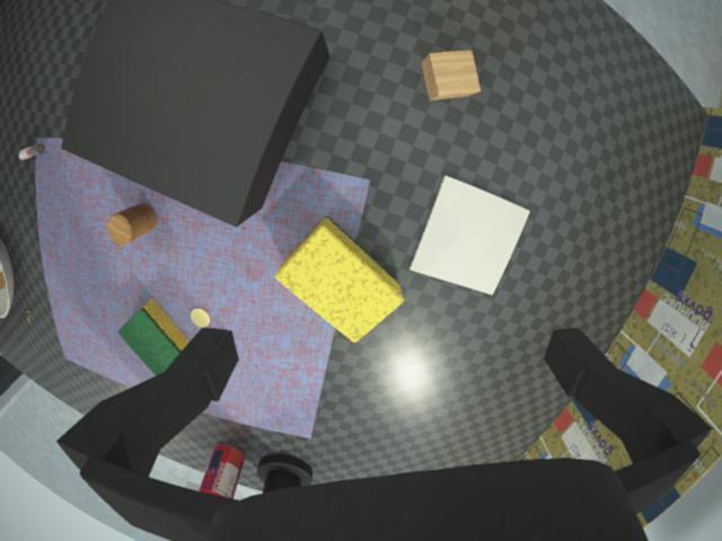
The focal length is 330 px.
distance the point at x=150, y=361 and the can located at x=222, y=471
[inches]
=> 7.7in
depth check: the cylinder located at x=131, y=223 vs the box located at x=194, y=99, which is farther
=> the cylinder
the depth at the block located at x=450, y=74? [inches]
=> 8.6in
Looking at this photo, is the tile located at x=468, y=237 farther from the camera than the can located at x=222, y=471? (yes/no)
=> no
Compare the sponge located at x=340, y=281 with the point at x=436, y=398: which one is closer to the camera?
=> the sponge located at x=340, y=281
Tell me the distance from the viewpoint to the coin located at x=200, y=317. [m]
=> 0.338m
